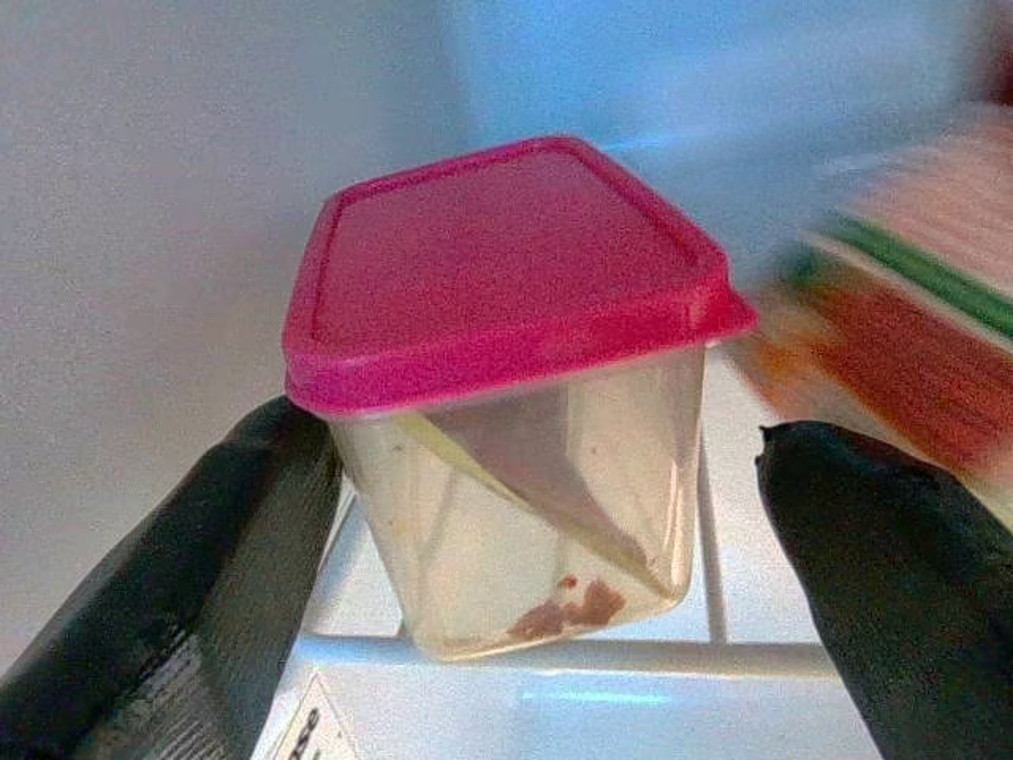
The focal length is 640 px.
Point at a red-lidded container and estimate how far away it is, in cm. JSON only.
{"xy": [504, 312], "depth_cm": 7.8}
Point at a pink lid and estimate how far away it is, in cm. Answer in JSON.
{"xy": [523, 262], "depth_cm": 9.4}
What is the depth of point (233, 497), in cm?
6.9
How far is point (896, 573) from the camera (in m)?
0.07
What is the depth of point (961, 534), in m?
0.07
